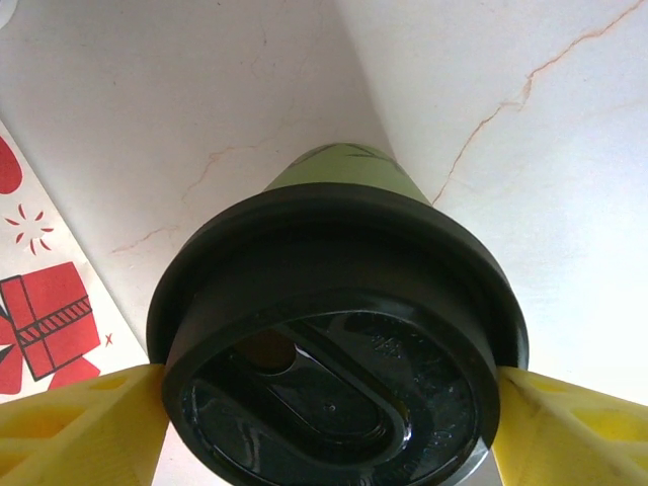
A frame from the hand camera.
(1) Starting from the current fingertip position, how should the arm move in the gripper frame to reach the black lid at (334, 375)? [meters]
Solution: 0.001 meters to the right, 0.013 meters up and 0.009 meters back, relative to the hand.
